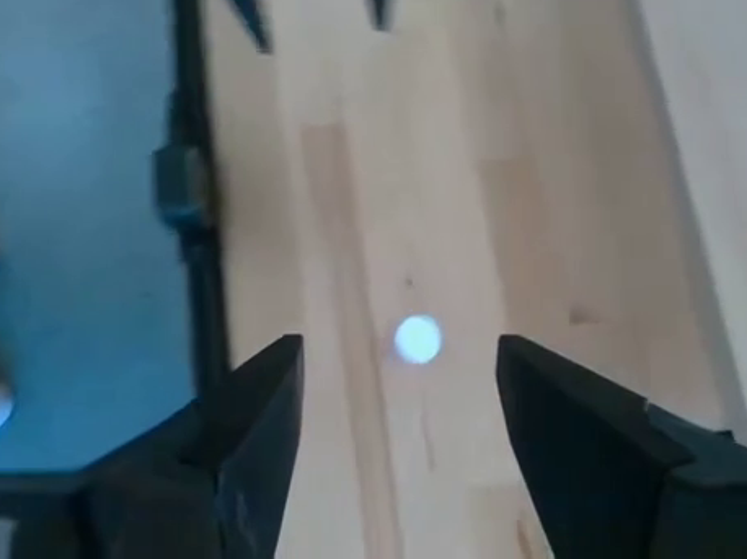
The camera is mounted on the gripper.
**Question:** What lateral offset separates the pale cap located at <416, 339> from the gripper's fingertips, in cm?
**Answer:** right 2.2

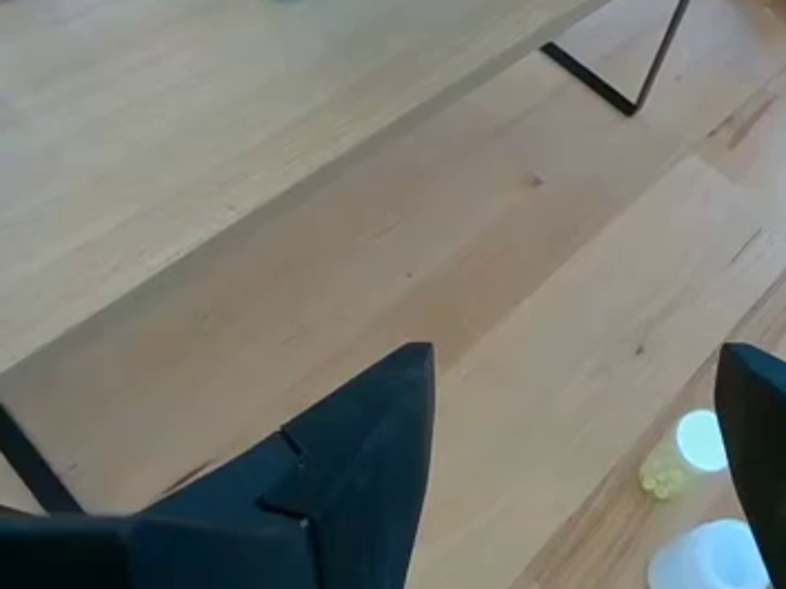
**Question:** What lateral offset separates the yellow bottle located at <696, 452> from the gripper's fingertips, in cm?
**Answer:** right 7.1

